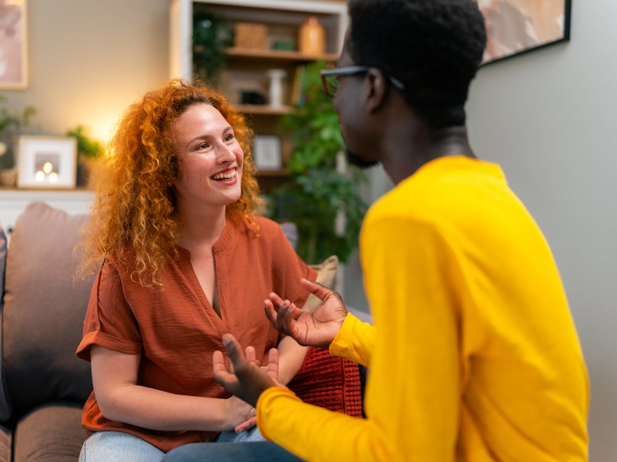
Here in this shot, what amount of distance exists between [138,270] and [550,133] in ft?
5.62

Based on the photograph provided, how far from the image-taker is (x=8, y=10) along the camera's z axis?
391 cm

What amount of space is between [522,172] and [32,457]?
6.62ft

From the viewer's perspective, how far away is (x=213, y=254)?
1502 millimetres

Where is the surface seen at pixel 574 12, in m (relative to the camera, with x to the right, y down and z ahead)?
(0.93, -0.76, 2.25)

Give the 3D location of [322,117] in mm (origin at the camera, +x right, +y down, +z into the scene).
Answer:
(78, -638, 3584)

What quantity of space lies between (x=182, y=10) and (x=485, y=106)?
6.00 feet

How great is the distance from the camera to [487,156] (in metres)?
2.85

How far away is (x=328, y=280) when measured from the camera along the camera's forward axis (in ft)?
6.13

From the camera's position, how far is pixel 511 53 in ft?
8.53

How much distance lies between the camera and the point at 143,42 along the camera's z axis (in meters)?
4.20

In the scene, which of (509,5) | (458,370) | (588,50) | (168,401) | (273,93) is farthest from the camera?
(273,93)

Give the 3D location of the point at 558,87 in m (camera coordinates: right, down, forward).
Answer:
(0.91, -0.53, 2.35)

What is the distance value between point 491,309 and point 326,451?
0.26 metres

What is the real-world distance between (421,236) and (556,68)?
1.95 m

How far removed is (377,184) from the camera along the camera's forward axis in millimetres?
4059

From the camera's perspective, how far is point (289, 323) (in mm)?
1143

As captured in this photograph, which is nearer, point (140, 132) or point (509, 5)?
point (140, 132)

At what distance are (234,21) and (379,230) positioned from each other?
3.65 m

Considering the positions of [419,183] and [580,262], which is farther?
[580,262]

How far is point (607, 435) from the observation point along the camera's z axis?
6.89 ft

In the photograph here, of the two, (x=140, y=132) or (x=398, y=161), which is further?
(x=140, y=132)

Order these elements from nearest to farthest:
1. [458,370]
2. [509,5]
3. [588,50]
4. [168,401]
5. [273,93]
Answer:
[458,370]
[168,401]
[588,50]
[509,5]
[273,93]
